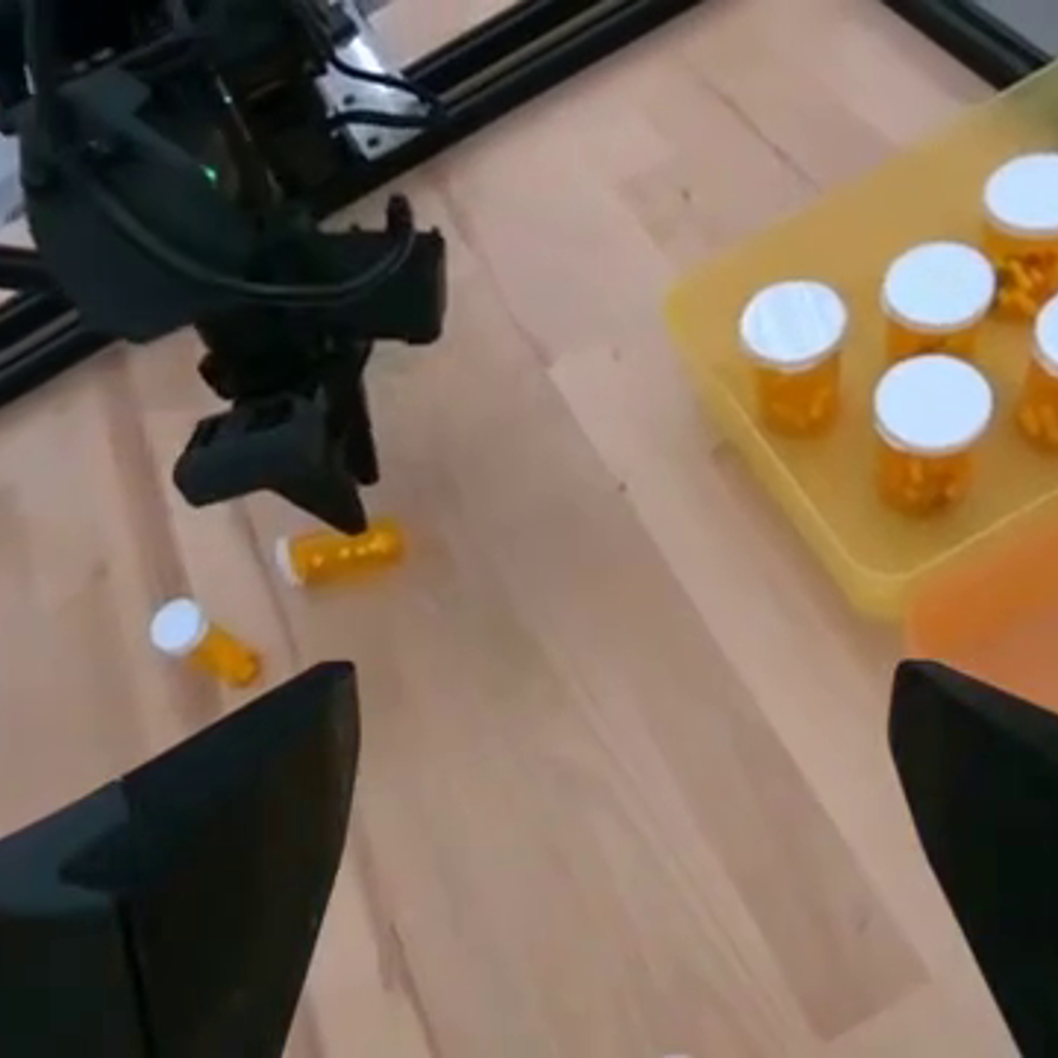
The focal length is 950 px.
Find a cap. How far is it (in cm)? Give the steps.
Position in the image: (933, 401)
Edges: (874, 404), (991, 404)
Size in pixels = 991 - 874 = 117 px
Real size ≈ 4.4 cm
Depth = focal length × real size / size in pixels = 950 × 4.4 / 117 = 35.7 cm
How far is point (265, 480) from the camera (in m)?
0.360
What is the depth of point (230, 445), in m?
0.355
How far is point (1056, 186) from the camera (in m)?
0.412
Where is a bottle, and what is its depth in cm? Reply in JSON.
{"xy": [321, 556], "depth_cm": 49.5}
